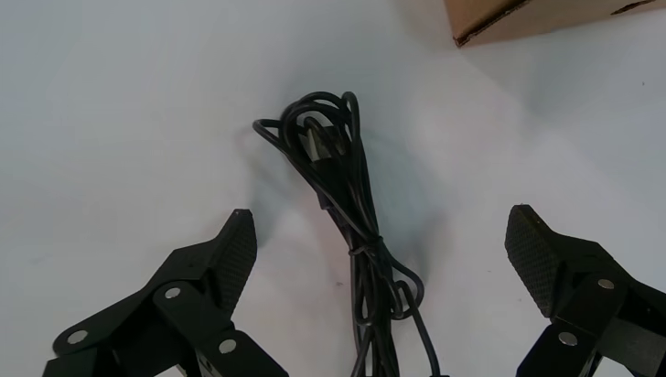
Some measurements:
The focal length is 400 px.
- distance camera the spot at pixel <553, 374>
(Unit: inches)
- Maybe 2.7 in.
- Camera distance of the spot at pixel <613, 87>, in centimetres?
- The spot at pixel <613, 87> sits about 18.8 cm away.
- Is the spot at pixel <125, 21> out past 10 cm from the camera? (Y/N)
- Y
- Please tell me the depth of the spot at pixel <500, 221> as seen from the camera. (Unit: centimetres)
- Approximately 17.8 cm.
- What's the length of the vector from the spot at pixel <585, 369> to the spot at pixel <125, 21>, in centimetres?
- It's about 17.5 cm.
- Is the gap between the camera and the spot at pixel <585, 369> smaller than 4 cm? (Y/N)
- N
